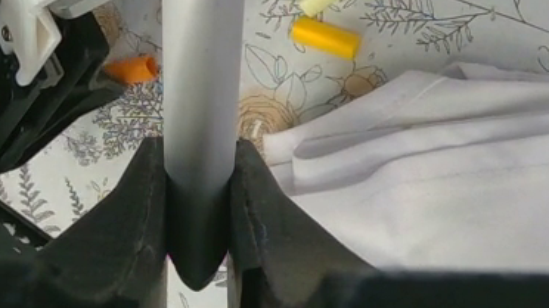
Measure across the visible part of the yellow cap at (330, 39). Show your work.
Actual size ≈ 3.1 cm
Opposite edges: (293, 27), (357, 48)
Apparent size = √((357 - 293)² + (48 - 27)²) = 67 px
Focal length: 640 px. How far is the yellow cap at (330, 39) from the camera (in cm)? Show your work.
Depth = focal length × actual size / apparent size = 640 × 3.1 / 67 = 29.6 cm
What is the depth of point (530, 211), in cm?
24.5
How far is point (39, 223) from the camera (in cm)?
35.8
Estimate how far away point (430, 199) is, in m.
0.264
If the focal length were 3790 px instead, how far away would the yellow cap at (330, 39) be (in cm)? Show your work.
Depth = focal length × actual size / apparent size = 3790 × 3.1 / 67 = 175.4 cm
